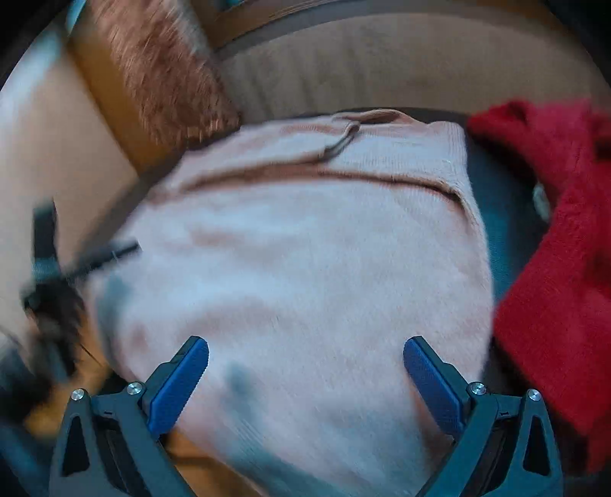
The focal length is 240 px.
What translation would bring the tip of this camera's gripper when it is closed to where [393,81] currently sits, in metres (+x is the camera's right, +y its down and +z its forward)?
(0.249, -0.533, 0.338)

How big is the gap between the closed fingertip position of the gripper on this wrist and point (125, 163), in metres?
2.047

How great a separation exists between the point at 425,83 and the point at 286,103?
45.2 centimetres

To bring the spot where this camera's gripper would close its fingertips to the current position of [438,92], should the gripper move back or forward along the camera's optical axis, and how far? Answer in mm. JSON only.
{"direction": "forward", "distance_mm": 300}

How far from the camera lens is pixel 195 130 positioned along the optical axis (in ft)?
2.349

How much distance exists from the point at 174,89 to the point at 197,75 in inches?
4.83

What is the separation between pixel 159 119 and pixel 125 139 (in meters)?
0.971

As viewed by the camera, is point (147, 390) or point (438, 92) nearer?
point (147, 390)

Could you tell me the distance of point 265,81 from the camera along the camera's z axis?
1.999 ft

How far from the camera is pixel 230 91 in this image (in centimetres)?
67.0

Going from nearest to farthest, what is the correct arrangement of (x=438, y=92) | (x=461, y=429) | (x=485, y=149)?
(x=461, y=429) → (x=485, y=149) → (x=438, y=92)

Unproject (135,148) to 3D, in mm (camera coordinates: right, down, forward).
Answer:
(-1233, -828, 1246)

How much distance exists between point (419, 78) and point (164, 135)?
941mm

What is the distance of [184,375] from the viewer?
8.1 centimetres

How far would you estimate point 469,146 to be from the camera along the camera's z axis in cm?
22.5

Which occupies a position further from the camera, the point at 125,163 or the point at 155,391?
the point at 125,163

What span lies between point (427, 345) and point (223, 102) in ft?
2.816

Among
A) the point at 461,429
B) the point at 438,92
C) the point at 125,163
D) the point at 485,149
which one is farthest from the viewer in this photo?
the point at 125,163

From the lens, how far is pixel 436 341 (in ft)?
0.344

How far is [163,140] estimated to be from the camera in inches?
30.07

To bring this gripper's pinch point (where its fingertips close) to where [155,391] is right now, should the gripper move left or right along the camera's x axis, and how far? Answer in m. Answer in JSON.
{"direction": "left", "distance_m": 0.052}

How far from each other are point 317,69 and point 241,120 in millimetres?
372

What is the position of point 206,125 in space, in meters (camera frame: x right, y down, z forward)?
(-0.348, -0.493, 0.693)

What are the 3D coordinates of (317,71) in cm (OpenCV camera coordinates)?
(4.4, -56.7, 52.8)

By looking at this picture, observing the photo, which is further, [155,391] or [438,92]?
[438,92]

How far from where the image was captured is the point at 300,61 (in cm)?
51.5

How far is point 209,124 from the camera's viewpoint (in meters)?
0.688
